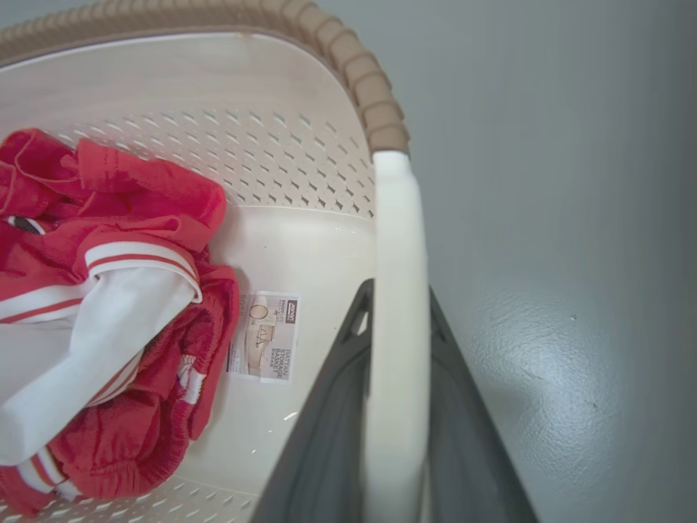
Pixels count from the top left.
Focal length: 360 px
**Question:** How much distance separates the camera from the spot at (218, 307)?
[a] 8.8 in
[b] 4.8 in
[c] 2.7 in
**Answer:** a

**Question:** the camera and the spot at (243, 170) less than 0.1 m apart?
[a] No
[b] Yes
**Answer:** a

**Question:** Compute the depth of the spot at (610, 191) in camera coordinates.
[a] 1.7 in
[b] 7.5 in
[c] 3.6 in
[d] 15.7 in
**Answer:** b

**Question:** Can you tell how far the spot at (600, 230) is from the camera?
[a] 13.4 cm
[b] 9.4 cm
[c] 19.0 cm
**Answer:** c

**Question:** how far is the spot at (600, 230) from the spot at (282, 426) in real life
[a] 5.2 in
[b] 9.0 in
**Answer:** b

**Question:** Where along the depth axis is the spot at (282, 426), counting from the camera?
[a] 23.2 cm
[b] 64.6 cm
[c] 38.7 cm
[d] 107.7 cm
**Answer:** a

